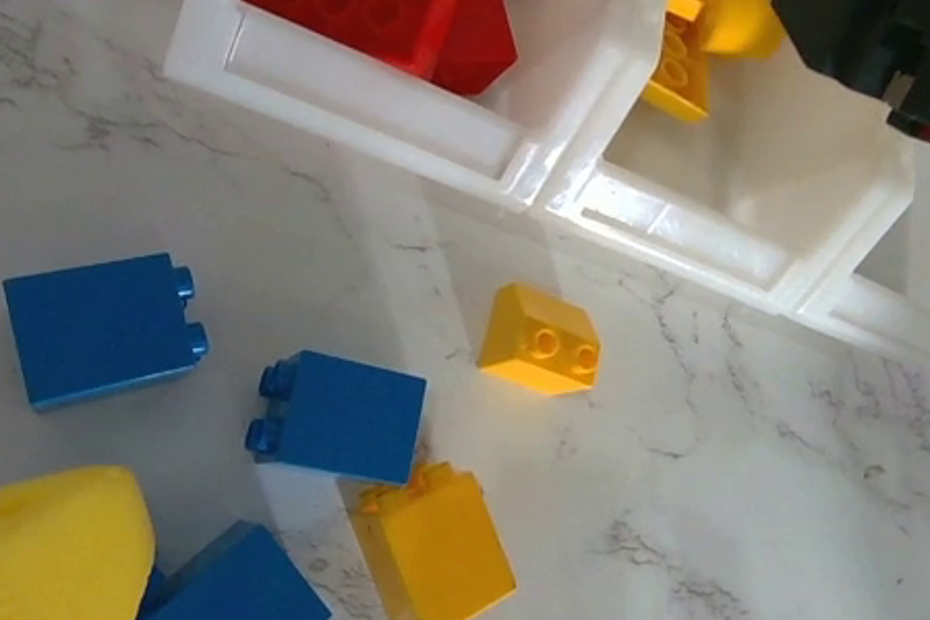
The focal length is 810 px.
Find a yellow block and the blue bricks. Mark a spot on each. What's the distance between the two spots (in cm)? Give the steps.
Yellow block: pixel (429, 546), depth: about 23.3 cm
Blue bricks: pixel (344, 413), depth: about 22.9 cm
Gap across the image: about 4.5 cm
Depth gap = 23.3 - 22.9 = 0.4 cm
Distance = sqrt(gap across the image^2 + depth gap^2) = sqrt(4.5^2 + 0.4^2) = 4.5 cm
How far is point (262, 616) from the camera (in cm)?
20.6
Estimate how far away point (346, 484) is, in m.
0.256
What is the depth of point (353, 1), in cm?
24.9
